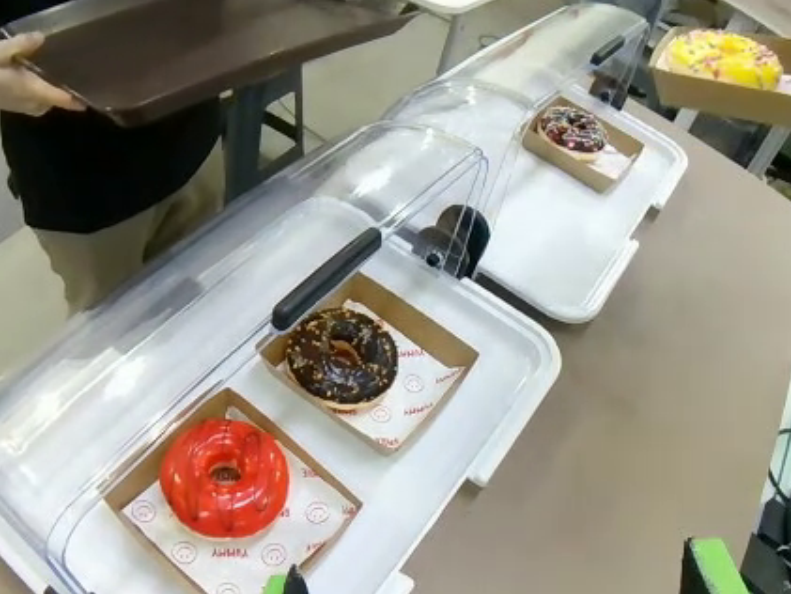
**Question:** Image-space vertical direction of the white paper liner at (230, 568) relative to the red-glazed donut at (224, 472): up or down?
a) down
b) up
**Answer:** a

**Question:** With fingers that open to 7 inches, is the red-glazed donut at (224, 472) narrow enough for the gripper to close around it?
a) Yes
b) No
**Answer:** a

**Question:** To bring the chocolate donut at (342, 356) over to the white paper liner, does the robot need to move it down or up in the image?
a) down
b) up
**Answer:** a

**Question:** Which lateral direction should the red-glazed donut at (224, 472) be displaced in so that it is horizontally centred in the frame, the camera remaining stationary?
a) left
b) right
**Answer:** b

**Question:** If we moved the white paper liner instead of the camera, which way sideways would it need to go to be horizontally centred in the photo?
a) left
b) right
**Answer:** b

